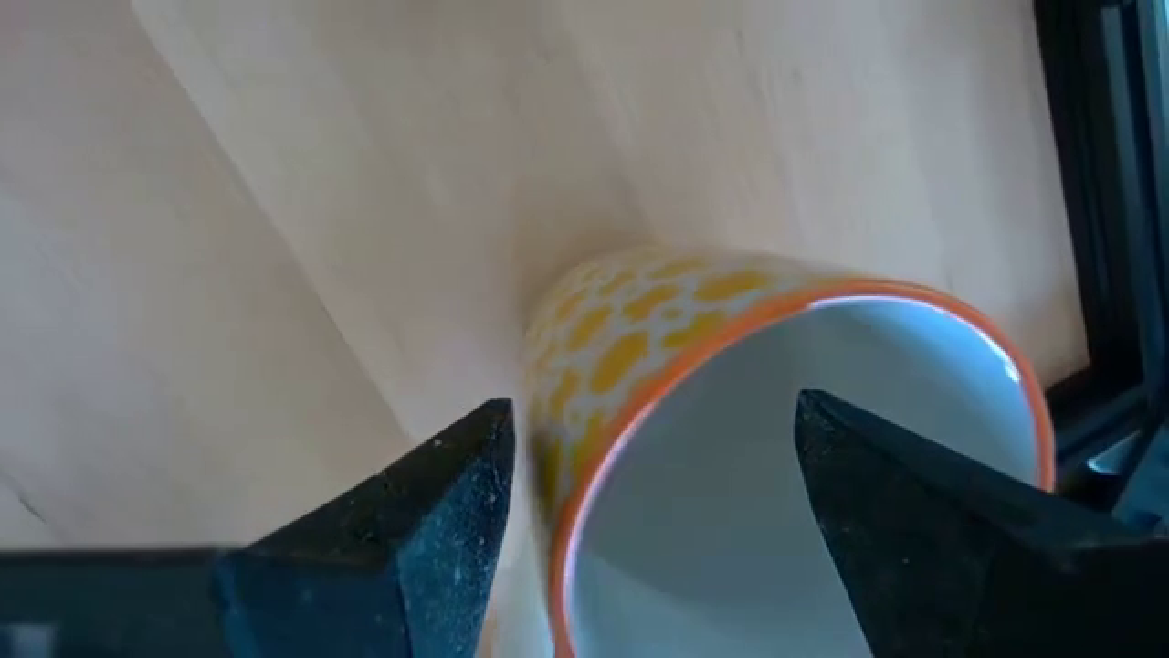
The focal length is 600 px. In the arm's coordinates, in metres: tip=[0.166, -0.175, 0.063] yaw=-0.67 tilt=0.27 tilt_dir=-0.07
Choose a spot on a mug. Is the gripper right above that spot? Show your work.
Mug: at (680, 340)
Spot straight below the gripper: (561, 339)
Offset right in the image ≈ -0.002 m
Offset up in the image ≈ 0.022 m
Image right, in the arm's axes = (cos(yaw), sin(yaw)) = (cos(-0.67), sin(-0.67)) = (0.784, -0.621)
Image up, in the arm's axes = (-sin(yaw), cos(yaw)) = (0.621, 0.784)
Move = offset right · image right + offset up · image up = -0.002 · (0.784, -0.621) + 0.022 · (0.621, 0.784) = (0.012, 0.018) m
Goal = tip + move = (0.166, -0.175) + (0.012, 0.018) = (0.178, -0.157) m
Distance to move = √(0.012² + 0.018²) = 0.022 m
Lined up (within 0.02 m)? 0.022 ≥ 0.02, so no
